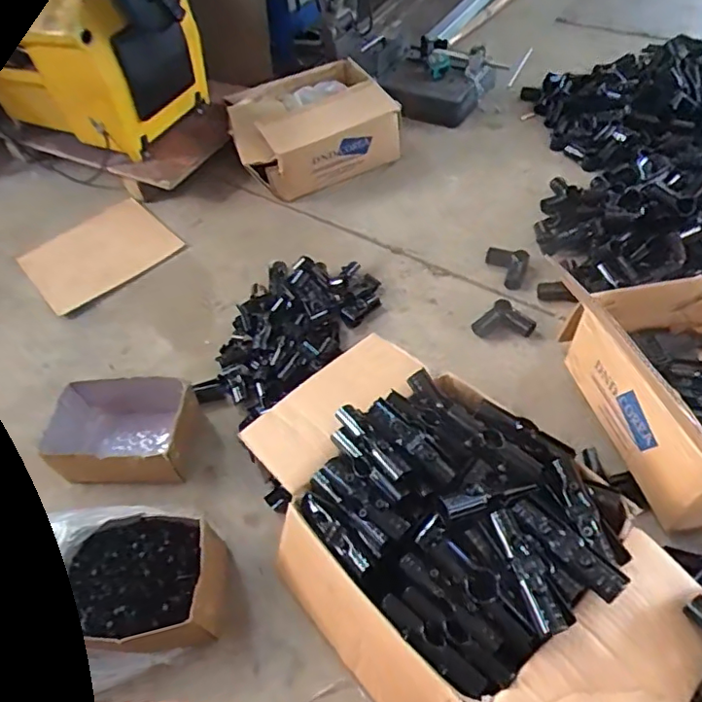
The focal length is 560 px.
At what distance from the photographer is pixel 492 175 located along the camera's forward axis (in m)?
1.287

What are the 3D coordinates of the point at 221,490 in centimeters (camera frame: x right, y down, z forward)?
(-20.6, 22.1, 88.7)

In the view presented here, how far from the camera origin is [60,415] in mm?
886

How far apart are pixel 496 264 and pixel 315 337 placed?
391mm

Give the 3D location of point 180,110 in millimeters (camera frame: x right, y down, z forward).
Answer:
(-447, -630, 1465)

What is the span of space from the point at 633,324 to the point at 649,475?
27.8 centimetres

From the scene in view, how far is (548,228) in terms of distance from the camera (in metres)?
1.115

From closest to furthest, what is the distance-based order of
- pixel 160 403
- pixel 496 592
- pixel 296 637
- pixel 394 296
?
pixel 496 592 → pixel 296 637 → pixel 160 403 → pixel 394 296

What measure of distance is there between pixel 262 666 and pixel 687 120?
139.3 cm

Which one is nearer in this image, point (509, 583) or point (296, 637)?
point (509, 583)

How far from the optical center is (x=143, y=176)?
1.360 metres

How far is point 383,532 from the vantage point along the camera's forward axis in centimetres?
64.9

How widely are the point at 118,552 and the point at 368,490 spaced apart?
14.18 inches

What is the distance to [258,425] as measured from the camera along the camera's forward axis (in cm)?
79.6

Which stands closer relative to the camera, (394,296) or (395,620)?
(395,620)

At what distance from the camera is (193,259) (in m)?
1.216

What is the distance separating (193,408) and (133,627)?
1.175 feet

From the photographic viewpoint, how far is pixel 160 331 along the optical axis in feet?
3.654

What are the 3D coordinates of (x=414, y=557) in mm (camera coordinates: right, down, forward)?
(72, 232, 629)

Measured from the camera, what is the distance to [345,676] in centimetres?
70.2

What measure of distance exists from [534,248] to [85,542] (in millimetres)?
932

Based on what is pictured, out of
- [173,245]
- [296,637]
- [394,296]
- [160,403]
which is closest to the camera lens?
[296,637]

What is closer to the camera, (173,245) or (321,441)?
(321,441)
